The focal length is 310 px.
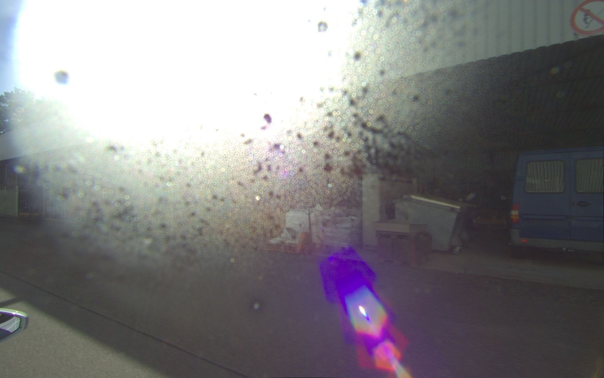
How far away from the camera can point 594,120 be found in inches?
504

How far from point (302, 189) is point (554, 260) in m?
6.64

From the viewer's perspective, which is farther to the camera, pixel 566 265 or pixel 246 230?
pixel 246 230

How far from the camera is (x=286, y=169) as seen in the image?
30.5 ft

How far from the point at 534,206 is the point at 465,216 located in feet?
6.20

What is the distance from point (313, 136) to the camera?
1791cm

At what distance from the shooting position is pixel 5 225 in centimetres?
1460

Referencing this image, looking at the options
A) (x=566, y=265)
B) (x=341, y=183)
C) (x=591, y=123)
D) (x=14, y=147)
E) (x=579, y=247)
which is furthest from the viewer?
(x=14, y=147)

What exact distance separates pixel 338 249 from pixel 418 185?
15.7ft

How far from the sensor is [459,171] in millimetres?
18899

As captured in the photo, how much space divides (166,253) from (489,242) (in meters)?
9.54

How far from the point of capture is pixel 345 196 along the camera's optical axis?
41.5ft

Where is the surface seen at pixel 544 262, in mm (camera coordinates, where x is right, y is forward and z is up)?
(5282, 6744, -1430)

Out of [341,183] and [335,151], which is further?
[335,151]

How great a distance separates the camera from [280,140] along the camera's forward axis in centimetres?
1903

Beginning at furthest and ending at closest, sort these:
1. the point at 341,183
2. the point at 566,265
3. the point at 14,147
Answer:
the point at 14,147, the point at 341,183, the point at 566,265

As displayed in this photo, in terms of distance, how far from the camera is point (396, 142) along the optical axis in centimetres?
1802

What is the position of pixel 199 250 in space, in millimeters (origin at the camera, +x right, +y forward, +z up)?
(-2719, 8149, -1409)

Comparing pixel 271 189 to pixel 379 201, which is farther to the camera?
pixel 271 189

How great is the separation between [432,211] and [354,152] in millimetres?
12526

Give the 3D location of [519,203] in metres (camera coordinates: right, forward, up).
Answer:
(4.44, 6.31, -0.18)

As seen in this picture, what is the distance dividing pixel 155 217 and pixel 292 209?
6.09 m

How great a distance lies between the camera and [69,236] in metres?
10.9
